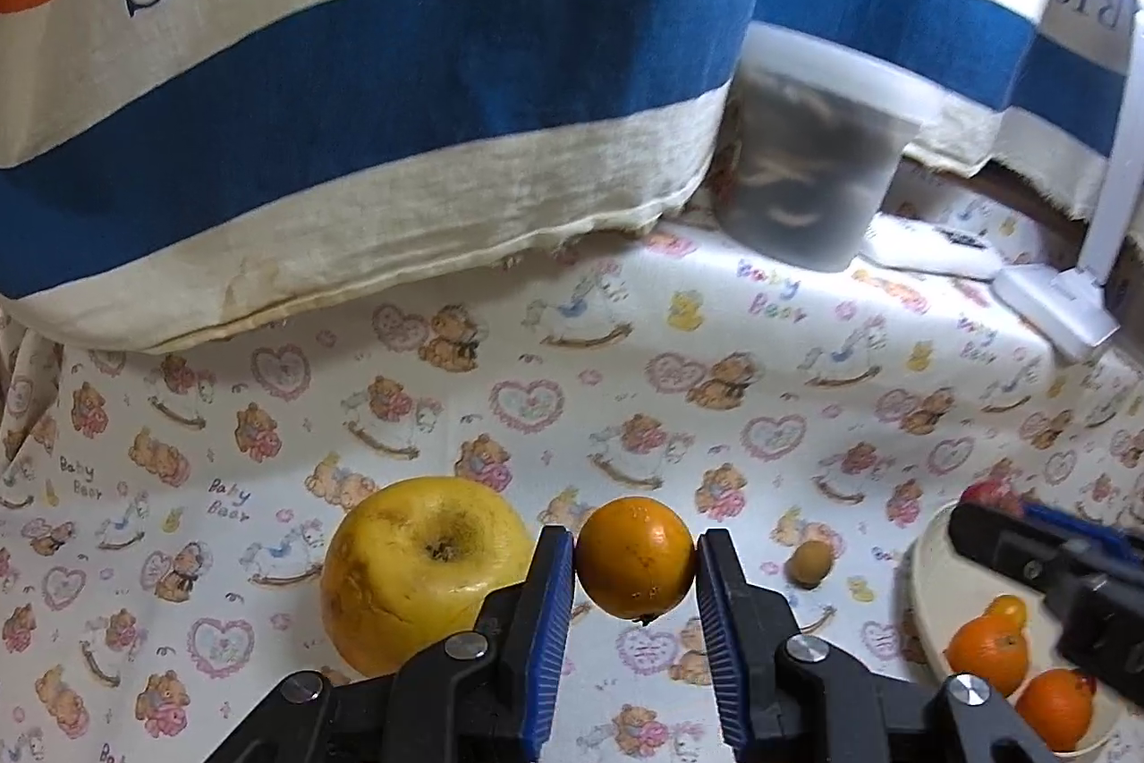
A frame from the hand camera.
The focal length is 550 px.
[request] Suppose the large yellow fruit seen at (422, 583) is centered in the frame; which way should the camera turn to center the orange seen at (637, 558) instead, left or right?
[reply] right
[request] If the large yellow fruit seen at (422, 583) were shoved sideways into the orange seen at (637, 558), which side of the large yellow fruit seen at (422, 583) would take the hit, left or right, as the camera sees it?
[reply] right
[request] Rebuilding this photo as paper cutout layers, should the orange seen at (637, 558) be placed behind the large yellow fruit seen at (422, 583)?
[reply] no
